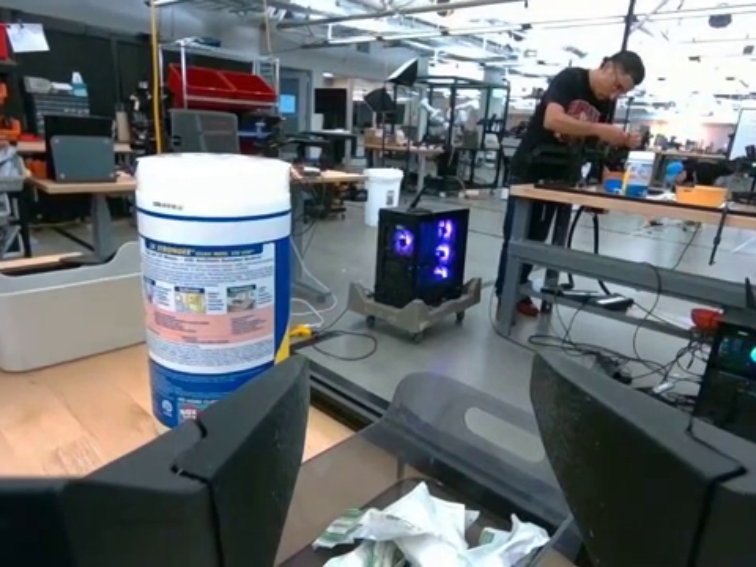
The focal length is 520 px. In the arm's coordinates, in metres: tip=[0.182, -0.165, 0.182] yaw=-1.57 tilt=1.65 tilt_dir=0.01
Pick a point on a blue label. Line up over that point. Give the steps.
Blue label: pixel (213, 284)
Spot straight below the gripper: below the picture
Gap right in the picture ≈ -0.113 m
Gap up in the picture ≈ 0.234 m
Picture right, in the arm's axes = (cos(yaw), sin(yaw)) = (cos(-1.57), sin(-1.57)) = (0.001, -1.000)
Picture up, in the arm's axes = (-sin(yaw), cos(yaw)) = (1.000, 0.001)
Move = gap right × picture right + gap up × picture up = -0.113 × (0.001, -1.000) + 0.234 × (1.000, 0.001) = (0.234, 0.113) m
Target = tip + move = (0.182, -0.165) + (0.234, 0.113) = (0.416, -0.052) m
Distance to move = √(0.234² + 0.113²) = 0.260 m
Already lined up (within 0.02 m)? 0.260 ≥ 0.02, so no
